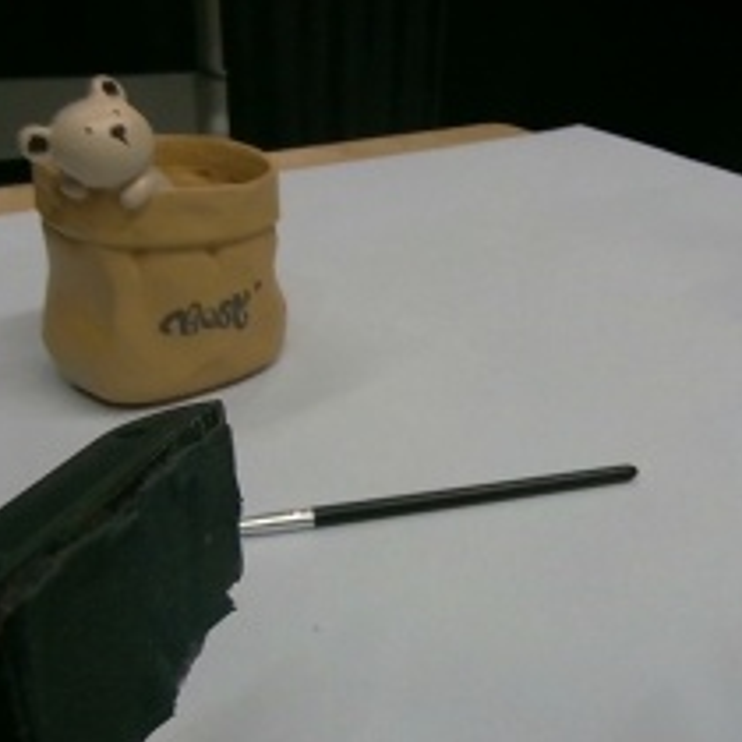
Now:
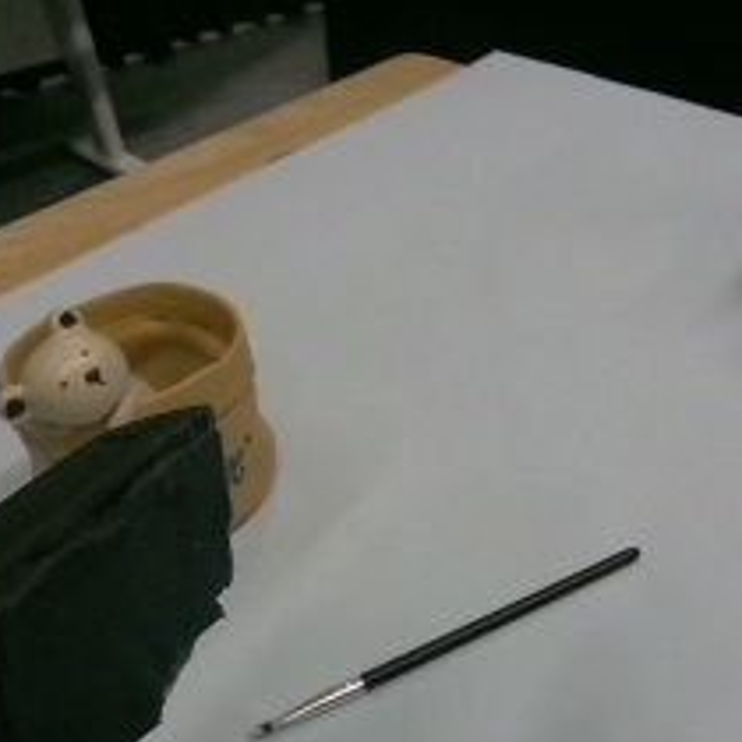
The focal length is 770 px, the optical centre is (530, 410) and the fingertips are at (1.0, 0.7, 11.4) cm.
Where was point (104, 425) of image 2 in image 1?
[120, 205]
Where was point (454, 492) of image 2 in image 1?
[454, 396]
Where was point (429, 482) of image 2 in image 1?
[432, 384]
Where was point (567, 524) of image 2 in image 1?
[564, 438]
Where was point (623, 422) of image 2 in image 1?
[641, 375]
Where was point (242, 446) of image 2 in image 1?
[250, 290]
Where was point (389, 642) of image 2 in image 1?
[351, 493]
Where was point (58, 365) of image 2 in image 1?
[88, 117]
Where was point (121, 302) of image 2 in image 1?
[172, 150]
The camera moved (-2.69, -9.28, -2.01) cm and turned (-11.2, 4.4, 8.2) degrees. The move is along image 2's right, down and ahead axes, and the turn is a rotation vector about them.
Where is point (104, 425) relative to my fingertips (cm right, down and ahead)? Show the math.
In image 1: (120, 205)
Lens distortion: small
Corrected for the turn = (120, 205) rotated by (11.2, -4.4, -8.2) degrees = (-32, 93)
Shift in y = 93 - 425 = -332 px
Pixels from centre = 93 - 410 = -317 px
Depth = (focal length * move down - pixels from centre * move ahead) / shift = (770 * (-9.28) - (-317) * (-2.01)) / (-332) = (-7145.6 - 637.17) / (-332) = -7782.77 / (-332) = 23.4 cm
Right of the camera = (x - centre x) * depth / focal length = (104 - 530) * 23.4 / 770 = -12.9 cm
Down from the camera = (y - centre y) * depth / focal length = (425 - 410) * 23.4 / 770 = 0.5 cm
From the fingertips = (right, down, depth) - fingertips = (-12.9, 0.5, 23.4) - (1.0, 0.7, 11.4) = (-13.9, -0.2, 12.0) cm
Is that point where the fingertips would close? no
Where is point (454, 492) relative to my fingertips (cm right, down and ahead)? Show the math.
In image 1: (454, 396)
Lens distortion: small
Corrected for the turn = (454, 396) rotated by (11.2, -4.4, -8.2) degrees = (379, 258)
Shift in y = 258 - 492 = -234 px
Pixels from centre = 258 - 410 = -152 px
Depth = (focal length * move down - pixels from centre * move ahead) / shift = (770 * (-9.28) - (-152) * (-2.01)) / (-234) = (-7145.6 - 305.52) / (-234) = -7451.12 / (-234) = 31.8 cm
Right of the camera = (x - centre x) * depth / focal length = (454 - 530) * 31.8 / 770 = -3.1 cm
Down from the camera = (y - centre y) * depth / focal length = (492 - 410) * 31.8 / 770 = 3.4 cm
From the fingertips = (right, down, depth) - fingertips = (-3.1, 3.4, 31.8) - (1.0, 0.7, 11.4) = (-4.1, 2.7, 20.4) cm
Is that point where the fingertips would close? no
